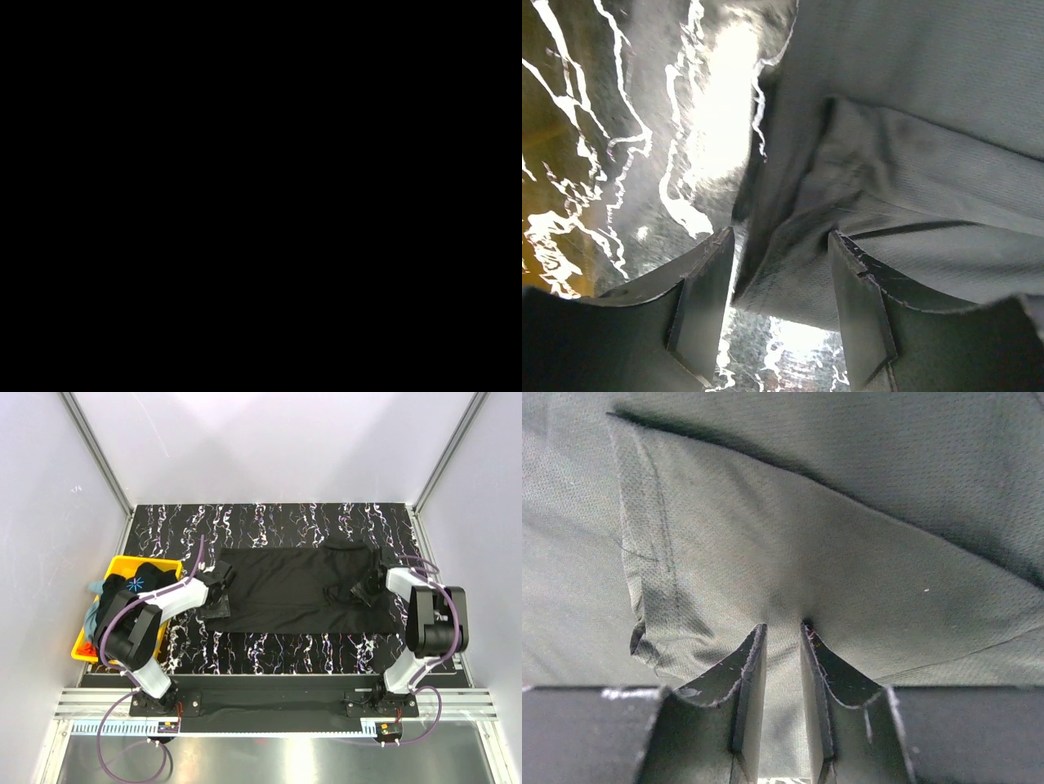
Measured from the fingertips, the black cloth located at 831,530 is 5.6 centimetres away.
